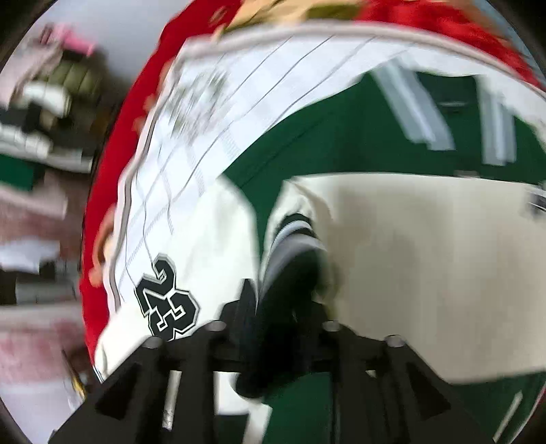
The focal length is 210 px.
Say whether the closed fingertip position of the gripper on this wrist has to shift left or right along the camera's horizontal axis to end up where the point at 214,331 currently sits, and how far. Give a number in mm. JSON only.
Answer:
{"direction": "left", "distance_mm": 24}

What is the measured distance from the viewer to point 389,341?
6.6cm

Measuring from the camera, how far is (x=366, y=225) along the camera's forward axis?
0.456 ft

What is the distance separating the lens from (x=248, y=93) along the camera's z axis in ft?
0.656

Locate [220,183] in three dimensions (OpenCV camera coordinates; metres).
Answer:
(-0.048, -0.045, 0.193)

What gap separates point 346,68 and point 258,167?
5.78 inches

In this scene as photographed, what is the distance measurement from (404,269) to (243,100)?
225 mm

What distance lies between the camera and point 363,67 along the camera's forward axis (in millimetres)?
153

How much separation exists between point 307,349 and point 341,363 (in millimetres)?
15

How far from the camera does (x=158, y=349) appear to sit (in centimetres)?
6.0

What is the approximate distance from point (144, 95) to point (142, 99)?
0.011 m

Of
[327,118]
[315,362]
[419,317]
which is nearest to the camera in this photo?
[315,362]

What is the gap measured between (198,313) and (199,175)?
0.452 ft

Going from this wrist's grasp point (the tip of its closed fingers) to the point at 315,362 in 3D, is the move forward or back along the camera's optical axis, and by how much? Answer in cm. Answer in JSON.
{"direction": "back", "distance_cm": 6.5}

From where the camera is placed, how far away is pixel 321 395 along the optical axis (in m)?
0.133

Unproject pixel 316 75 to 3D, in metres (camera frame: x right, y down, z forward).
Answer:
(0.047, -0.163, 0.172)

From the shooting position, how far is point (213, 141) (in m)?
0.206

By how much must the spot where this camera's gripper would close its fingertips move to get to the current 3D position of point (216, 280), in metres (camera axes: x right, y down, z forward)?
(-0.049, 0.006, 0.047)

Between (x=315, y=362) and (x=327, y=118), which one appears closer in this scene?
(x=315, y=362)

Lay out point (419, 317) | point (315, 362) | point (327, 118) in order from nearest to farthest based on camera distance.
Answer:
1. point (315, 362)
2. point (419, 317)
3. point (327, 118)

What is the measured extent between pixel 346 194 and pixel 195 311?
0.169 meters

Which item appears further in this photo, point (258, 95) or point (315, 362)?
point (258, 95)

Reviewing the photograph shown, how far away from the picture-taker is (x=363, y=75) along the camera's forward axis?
15.1 cm

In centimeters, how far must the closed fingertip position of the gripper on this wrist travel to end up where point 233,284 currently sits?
5.2

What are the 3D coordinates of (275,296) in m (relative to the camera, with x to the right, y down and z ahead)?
(0.002, 0.025, 0.079)

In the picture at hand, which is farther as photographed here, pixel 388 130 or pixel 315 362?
pixel 388 130

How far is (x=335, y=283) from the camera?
0.467ft
